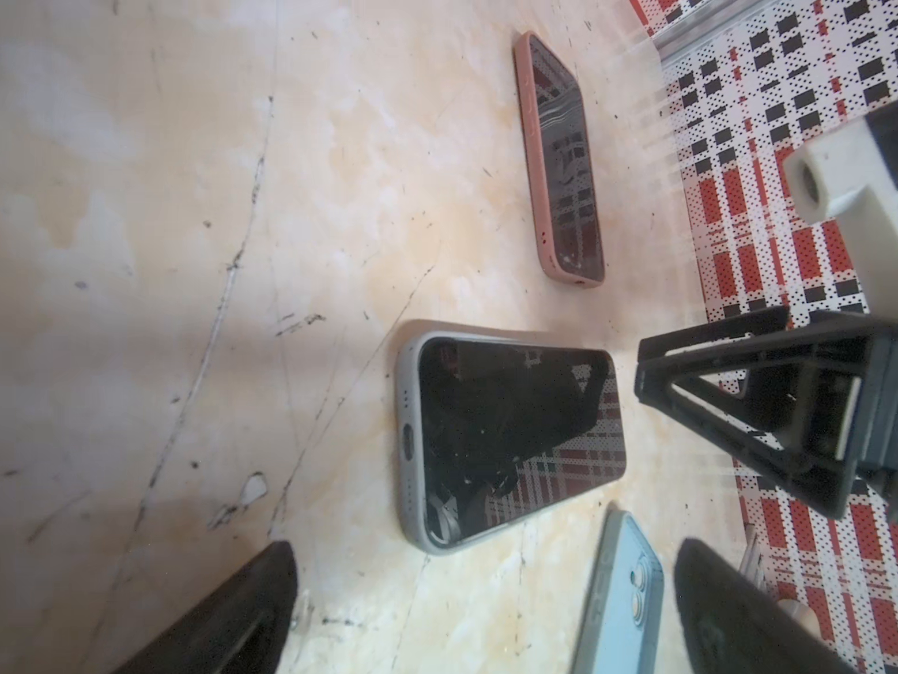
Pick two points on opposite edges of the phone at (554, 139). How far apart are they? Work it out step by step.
Real size ≈ 14.9 cm
Opposite edges: (542, 43), (574, 284)
Size in the image = √((574 − 542)² + (284 − 43)²) = 243 px
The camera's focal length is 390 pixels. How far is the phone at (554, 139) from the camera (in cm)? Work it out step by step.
Depth = focal length × real size ÷ size in the image = 390 × 14.9 ÷ 243 = 23.9 cm
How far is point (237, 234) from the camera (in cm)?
10.9
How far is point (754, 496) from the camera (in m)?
0.598
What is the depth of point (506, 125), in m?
0.227
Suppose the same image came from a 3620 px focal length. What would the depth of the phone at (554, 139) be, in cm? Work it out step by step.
Depth = focal length × real size ÷ size in the image = 3620 × 14.9 ÷ 243 = 222.0 cm
